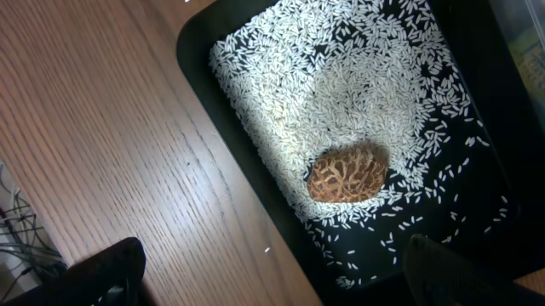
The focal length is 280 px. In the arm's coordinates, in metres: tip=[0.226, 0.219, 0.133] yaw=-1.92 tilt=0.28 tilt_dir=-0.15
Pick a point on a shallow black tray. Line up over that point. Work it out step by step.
Shallow black tray: pixel (509, 250)
Where the gripper would land: (283, 164)
Offset right in the picture: about 0.186 m
Offset up in the picture: about -0.065 m
Picture right, in the arm's axes = (cos(yaw), sin(yaw)) = (cos(-1.92), sin(-1.92)) = (-0.342, -0.940)
Picture up, in the arm's axes = (-sin(yaw), cos(yaw)) = (0.940, -0.342)
Move = offset right * picture right + offset up * picture up = 0.186 * (-0.342, -0.940) + (-0.065) * (0.940, -0.342) = (-0.125, -0.153) m
Goal = tip + move = (0.226, 0.219) + (-0.125, -0.153) = (0.101, 0.066) m
Length of the move = sqrt((-0.125)^2 + (-0.153)^2) = 0.198 m
Lined up before the move (within 0.02 m)? 0.198 >= 0.02, so no
